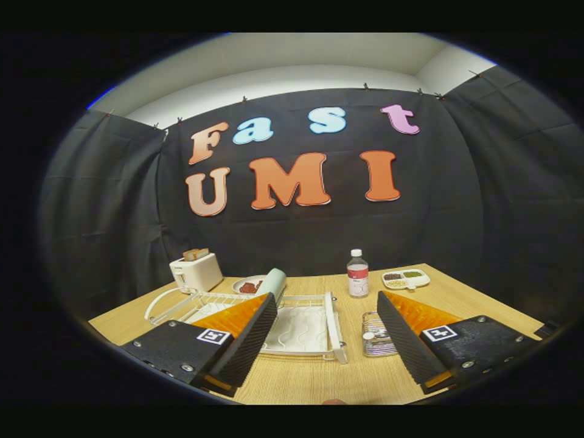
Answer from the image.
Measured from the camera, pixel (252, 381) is 25 cm away.
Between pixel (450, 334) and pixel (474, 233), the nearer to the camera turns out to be pixel (450, 334).
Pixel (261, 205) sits 86 cm from the camera.
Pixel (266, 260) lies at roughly 85 cm from the camera.
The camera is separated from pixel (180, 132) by 103 cm.
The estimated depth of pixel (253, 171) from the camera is 88 cm.
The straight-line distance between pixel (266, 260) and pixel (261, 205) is 23 cm.
